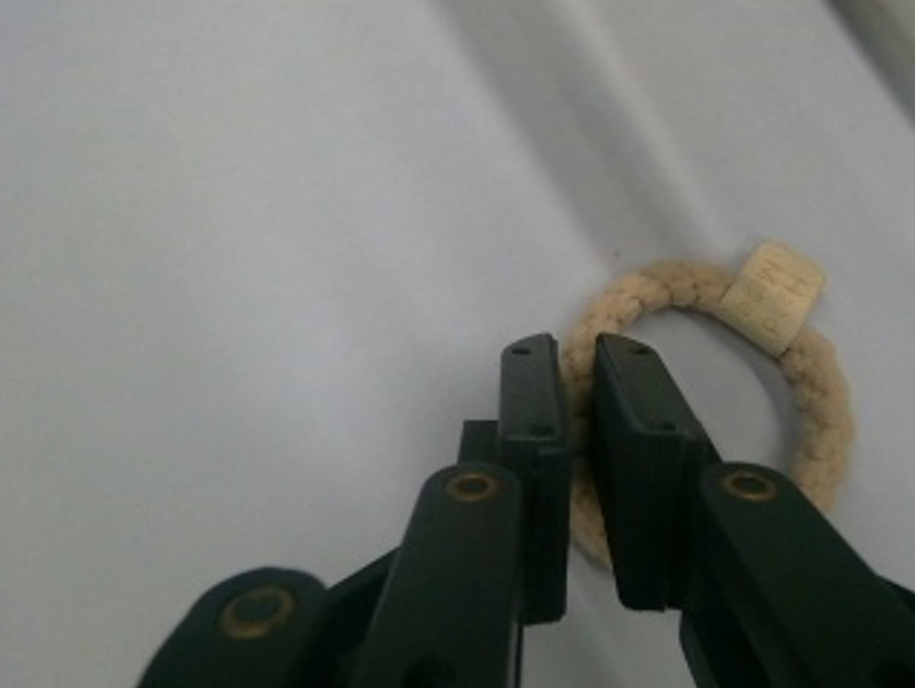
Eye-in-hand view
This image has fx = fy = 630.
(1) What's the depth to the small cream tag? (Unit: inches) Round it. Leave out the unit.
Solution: 4
